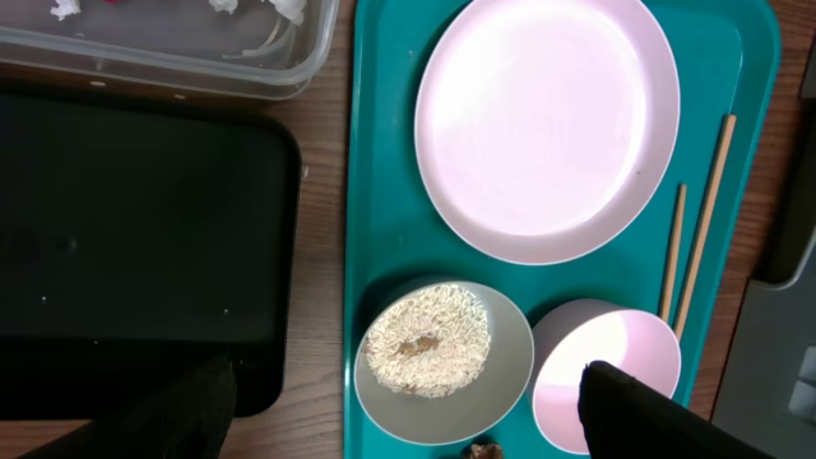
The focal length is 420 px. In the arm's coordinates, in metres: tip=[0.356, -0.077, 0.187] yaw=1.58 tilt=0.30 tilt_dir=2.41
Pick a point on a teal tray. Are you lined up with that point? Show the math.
Teal tray: at (403, 246)
Spot straight below the gripper: (351, 218)
Error right in the image: about 0.037 m
Error up in the image: about -0.024 m
Image right, in the arm's axes = (cos(yaw), sin(yaw)) = (cos(1.58), sin(1.58)) = (-0.009, 1.000)
Image up, in the arm's axes = (-sin(yaw), cos(yaw)) = (-1.000, -0.009)
Move = error right * image right + error up * image up = 0.037 * (-0.009, 1.000) + (-0.024) * (-1.000, -0.009) = (0.024, 0.037) m
Target = tip + move = (0.356, -0.077) + (0.024, 0.037) = (0.380, -0.040) m
Length of the move = sqrt(0.024^2 + 0.037^2) = 0.044 m
Lined up (within 0.02 m)? 0.044 >= 0.02, so no
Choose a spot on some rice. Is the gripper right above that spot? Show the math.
Rice: at (429, 335)
Spot straight below the gripper: (351, 218)
Error right in the image: about 0.052 m
Error up in the image: about -0.085 m
Image right, in the arm's axes = (cos(yaw), sin(yaw)) = (cos(1.58), sin(1.58)) = (-0.009, 1.000)
Image up, in the arm's axes = (-sin(yaw), cos(yaw)) = (-1.000, -0.009)
Move = error right * image right + error up * image up = 0.052 * (-0.009, 1.000) + (-0.085) * (-1.000, -0.009) = (0.085, 0.053) m
Target = tip + move = (0.356, -0.077) + (0.085, 0.053) = (0.441, -0.024) m
Length of the move = sqrt(0.085^2 + 0.053^2) = 0.100 m
Lined up (within 0.02 m)? 0.100 >= 0.02, so no
